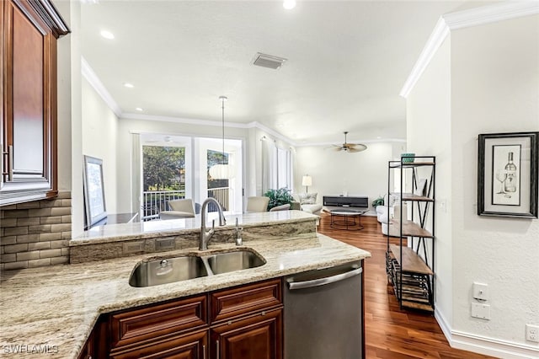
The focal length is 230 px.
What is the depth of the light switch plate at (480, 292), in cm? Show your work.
Endpoints: (479, 282), (479, 300)
Actual size ≈ 14.2 cm
Size in the image = 300 − 282 = 18 px
Distance = focal length × actual size ÷ size in the image = 230 × 14.2 ÷ 18 = 181.4 cm
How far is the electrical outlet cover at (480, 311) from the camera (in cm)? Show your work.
Endpoints: (470, 311), (490, 311)
Actual size ≈ 16.0 cm
Size in the image = 490 − 470 = 20 px
Distance = focal length × actual size ÷ size in the image = 230 × 16.0 ÷ 20 = 184.0 cm
